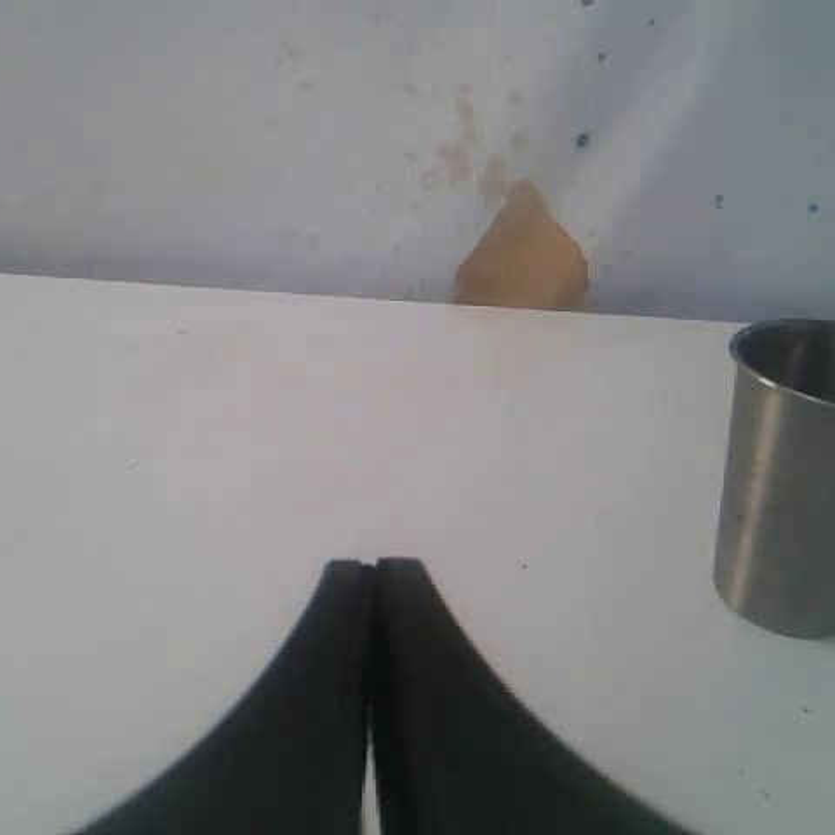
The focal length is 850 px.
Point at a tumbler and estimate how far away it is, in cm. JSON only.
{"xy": [814, 475], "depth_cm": 32.6}
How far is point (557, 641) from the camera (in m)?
0.358
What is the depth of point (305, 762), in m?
0.069
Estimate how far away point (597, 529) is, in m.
0.432
